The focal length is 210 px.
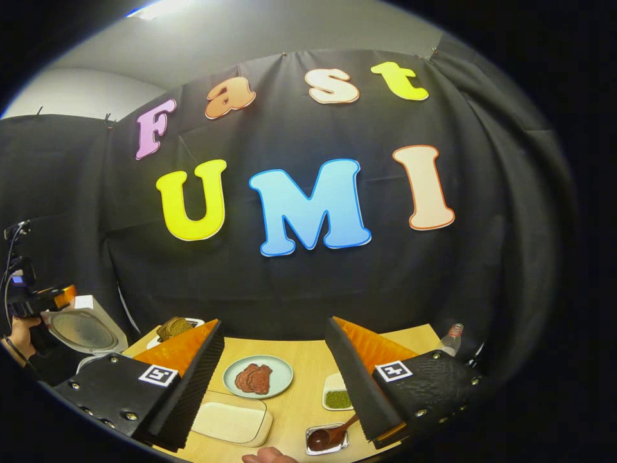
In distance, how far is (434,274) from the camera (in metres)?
0.608

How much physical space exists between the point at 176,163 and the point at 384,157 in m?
0.772

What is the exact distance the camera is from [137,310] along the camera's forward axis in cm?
68.5

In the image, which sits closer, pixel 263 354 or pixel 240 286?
pixel 263 354

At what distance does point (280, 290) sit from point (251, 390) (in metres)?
0.384

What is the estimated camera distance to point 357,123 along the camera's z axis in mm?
611

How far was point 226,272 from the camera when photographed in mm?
676

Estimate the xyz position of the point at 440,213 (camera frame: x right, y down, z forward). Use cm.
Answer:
(45.2, -6.8, 59.3)

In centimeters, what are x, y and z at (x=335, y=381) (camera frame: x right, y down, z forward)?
(9.5, 44.3, 40.5)

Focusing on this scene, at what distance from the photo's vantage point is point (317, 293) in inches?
25.55

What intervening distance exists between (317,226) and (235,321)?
51.2 cm

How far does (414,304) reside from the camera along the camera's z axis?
0.620m

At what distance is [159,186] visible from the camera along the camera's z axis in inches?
25.92

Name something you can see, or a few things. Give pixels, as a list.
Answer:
- bottle (453, 335)
- wooden table (303, 405)
- brown spoon (339, 429)

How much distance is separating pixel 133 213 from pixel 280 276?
0.716 m

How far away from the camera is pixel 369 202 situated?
0.621 metres
